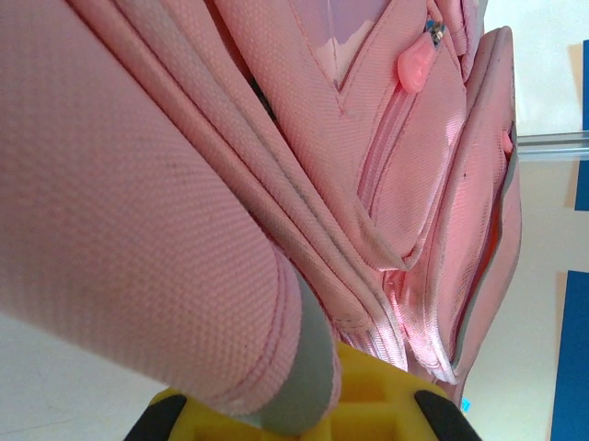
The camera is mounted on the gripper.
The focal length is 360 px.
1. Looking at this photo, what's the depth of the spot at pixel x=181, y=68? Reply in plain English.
Roughly 6.2 cm from the viewpoint.
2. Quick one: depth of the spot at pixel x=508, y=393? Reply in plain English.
63.4 cm from the camera.
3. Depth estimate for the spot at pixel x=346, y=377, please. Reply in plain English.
I'd say 7.0 cm.
